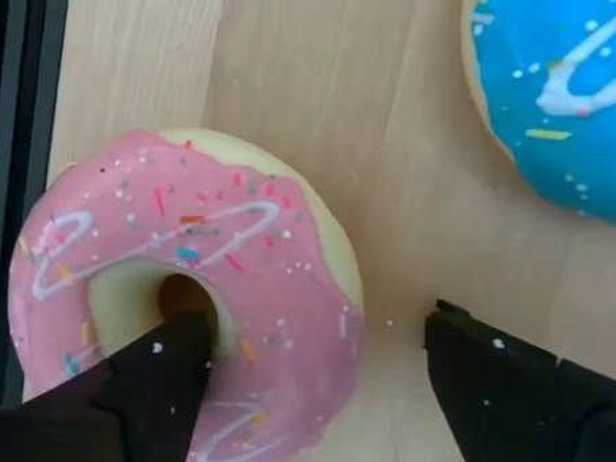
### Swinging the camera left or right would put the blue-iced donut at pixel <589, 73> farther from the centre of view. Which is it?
left

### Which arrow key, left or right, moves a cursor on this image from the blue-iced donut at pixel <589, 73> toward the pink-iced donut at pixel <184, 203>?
left

